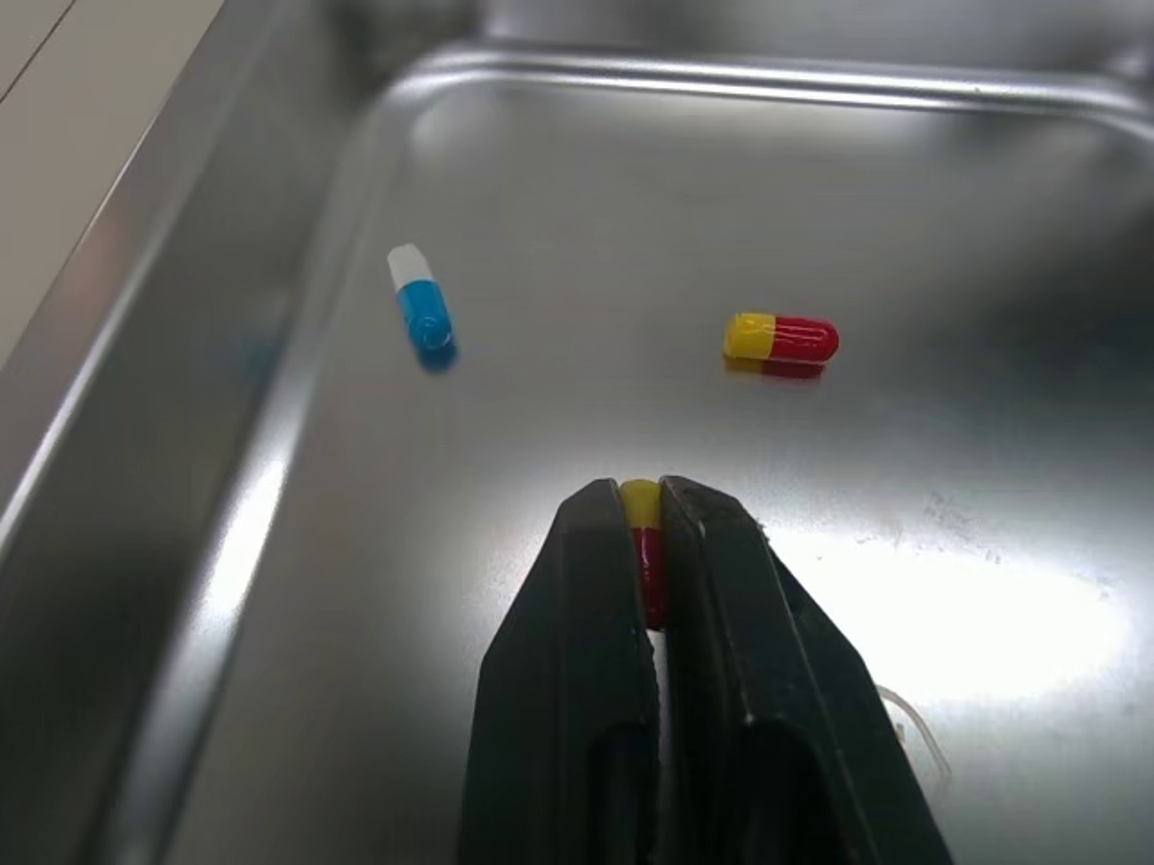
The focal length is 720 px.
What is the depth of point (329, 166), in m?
0.131
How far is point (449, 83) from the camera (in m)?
0.150
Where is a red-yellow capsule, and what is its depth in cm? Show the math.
Position in the image: (754, 334)
Edge pixels: (725, 333), (837, 345)
Span in the image = √((837 - 725)² + (345 - 333)²) = 113 px
Actual span ≈ 1.8 cm
Depth = focal length × actual span / span in the image = 720 × 1.8 / 113 = 11.5 cm
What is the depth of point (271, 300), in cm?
11.6
